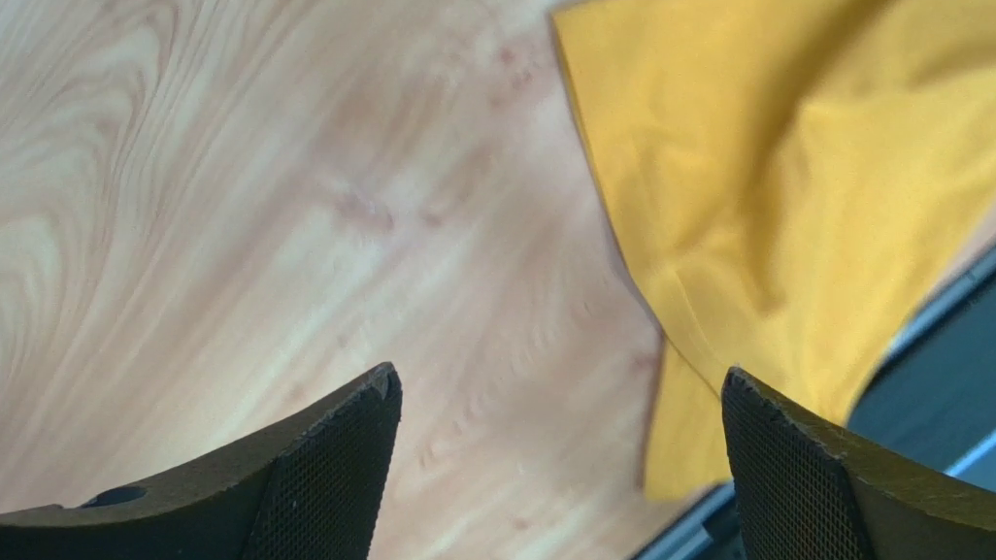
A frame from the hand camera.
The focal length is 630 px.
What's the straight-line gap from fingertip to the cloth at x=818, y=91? Distance is 0.224 m.
